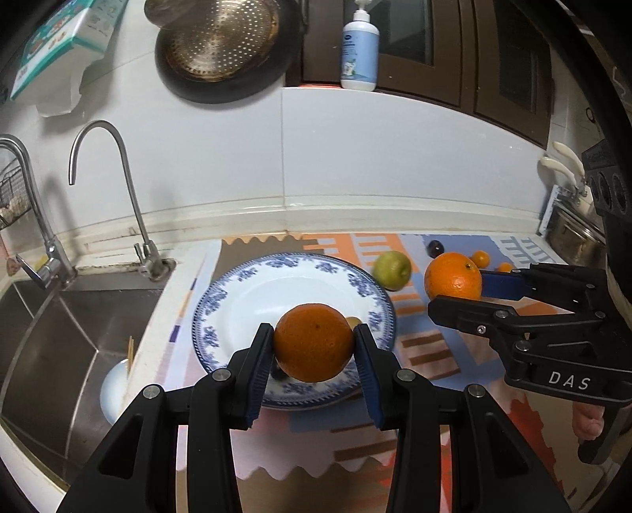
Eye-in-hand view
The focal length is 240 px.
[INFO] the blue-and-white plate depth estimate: 288 mm
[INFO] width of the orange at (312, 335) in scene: 38 mm
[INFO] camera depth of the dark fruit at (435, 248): 352 mm
